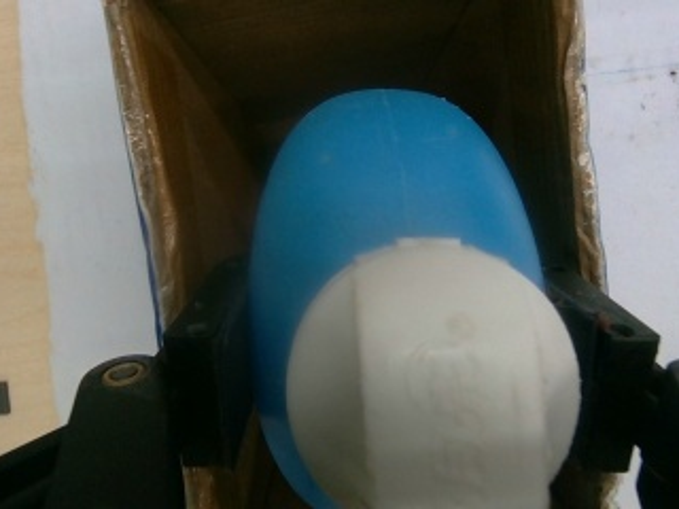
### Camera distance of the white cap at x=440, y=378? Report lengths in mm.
52 mm.

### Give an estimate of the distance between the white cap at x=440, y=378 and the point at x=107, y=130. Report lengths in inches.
10.8 in.

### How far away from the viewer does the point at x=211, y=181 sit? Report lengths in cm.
14.1 cm.

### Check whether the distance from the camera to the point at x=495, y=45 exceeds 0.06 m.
Yes.

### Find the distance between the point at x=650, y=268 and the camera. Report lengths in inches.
10.3 in.

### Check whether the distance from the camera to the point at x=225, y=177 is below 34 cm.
Yes.

